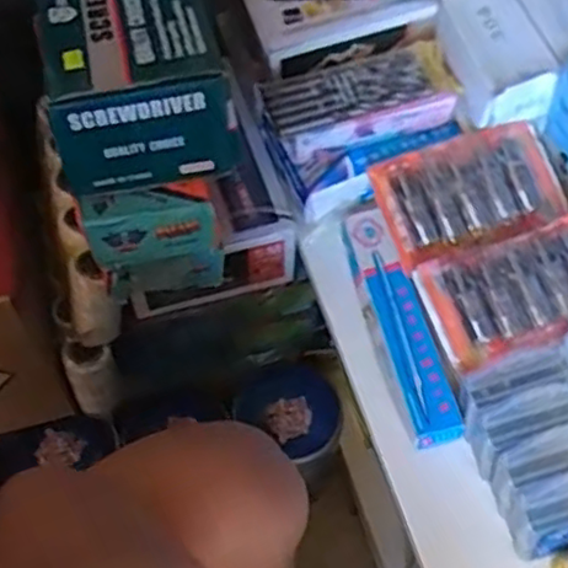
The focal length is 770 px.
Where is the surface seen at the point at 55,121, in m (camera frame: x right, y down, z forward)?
(-0.148, -0.104, 0.513)

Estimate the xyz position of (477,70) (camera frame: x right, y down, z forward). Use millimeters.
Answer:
(157, -170, 651)

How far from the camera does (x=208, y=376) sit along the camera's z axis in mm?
803

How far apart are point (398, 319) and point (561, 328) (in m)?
0.123

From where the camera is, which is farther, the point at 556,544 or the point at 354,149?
the point at 354,149

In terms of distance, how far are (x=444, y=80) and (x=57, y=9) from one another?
0.308 m

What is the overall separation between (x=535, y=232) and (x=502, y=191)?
4.7cm

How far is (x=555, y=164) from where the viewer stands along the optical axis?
662 mm

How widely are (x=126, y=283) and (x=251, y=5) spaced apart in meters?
0.299

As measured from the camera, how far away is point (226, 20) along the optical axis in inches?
32.75

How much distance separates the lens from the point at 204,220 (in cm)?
56.4

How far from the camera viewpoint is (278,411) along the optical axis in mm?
806

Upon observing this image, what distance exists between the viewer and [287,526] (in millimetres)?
435

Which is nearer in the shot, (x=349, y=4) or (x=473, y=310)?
(x=473, y=310)

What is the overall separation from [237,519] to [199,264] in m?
0.234

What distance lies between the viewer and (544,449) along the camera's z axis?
501mm

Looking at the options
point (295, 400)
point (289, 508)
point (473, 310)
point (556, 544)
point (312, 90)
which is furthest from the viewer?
point (295, 400)

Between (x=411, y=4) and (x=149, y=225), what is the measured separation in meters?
0.313

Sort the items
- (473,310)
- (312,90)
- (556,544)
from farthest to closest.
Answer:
1. (312,90)
2. (473,310)
3. (556,544)

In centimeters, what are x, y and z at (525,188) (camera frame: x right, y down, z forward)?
(19.1, -7.3, 62.5)

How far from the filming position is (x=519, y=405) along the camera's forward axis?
510 mm

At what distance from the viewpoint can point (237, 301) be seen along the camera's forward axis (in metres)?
0.719

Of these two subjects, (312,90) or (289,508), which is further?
(312,90)
